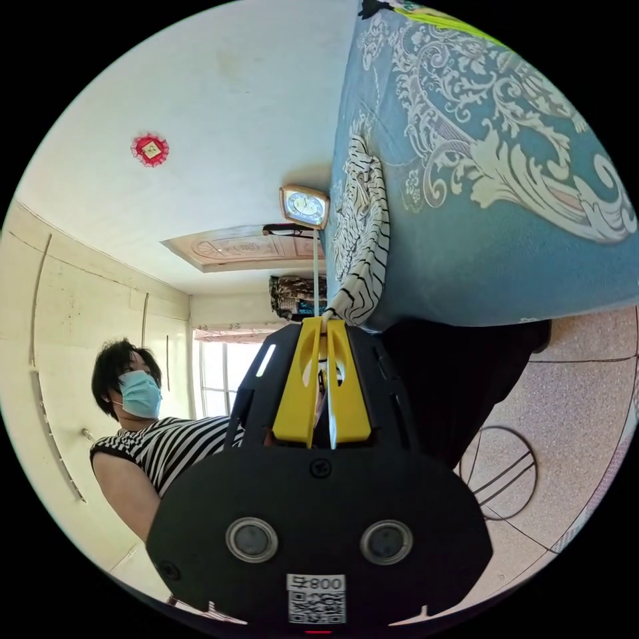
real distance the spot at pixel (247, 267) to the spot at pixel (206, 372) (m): 2.70
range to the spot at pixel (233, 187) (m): 1.03
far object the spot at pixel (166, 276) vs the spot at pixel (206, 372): spot at pixel (206, 372)
